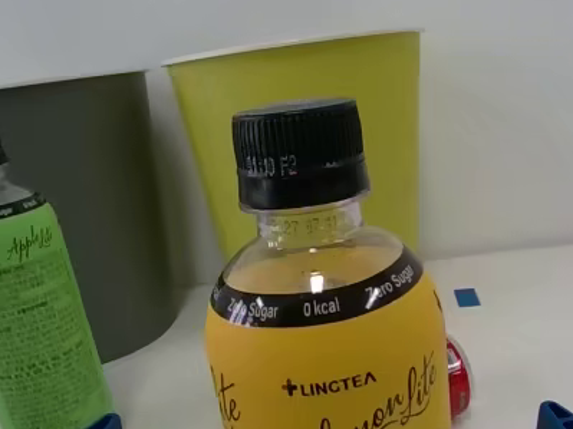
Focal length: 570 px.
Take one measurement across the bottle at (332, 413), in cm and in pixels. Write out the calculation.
Real span: about 5.7 cm
Endpoints: (223, 421), (448, 405)
Span in the image = sqrt((448 - 223)^2 + (421 - 405)^2) = 226 px
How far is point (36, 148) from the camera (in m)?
0.39
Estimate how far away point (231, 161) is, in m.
0.41
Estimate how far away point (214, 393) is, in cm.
40.9
